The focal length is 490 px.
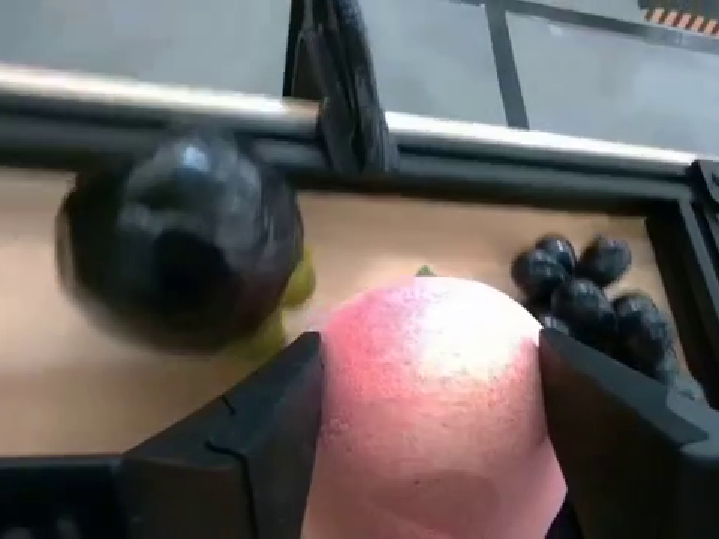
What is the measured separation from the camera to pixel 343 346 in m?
0.100

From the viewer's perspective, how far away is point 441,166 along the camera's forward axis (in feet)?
0.599

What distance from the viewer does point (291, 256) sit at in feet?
0.443

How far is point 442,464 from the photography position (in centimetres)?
8.8

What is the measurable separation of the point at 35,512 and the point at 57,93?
0.162 meters

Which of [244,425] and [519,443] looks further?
[519,443]

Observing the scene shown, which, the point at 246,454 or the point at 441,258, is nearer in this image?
the point at 246,454

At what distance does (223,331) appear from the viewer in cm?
12.8

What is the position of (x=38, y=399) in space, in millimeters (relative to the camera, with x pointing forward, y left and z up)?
(144, 92, -37)

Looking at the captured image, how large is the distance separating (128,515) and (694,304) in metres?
0.225

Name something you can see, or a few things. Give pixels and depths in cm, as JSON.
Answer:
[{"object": "dark round fruit", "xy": [184, 247], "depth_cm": 11.6}, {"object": "pink peach", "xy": [436, 393], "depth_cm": 9.0}, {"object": "black frame rail", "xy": [528, 156], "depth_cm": 19.7}]

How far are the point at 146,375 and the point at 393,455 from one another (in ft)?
0.316

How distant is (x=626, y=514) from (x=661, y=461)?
0.044 feet

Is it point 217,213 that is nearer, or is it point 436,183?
point 217,213

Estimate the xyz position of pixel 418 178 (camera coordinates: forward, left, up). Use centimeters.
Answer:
(18.2, -2.2, 3.4)

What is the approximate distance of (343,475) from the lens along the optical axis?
3.60 inches

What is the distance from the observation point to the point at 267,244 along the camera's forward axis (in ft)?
0.415

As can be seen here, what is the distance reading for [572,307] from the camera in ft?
0.486
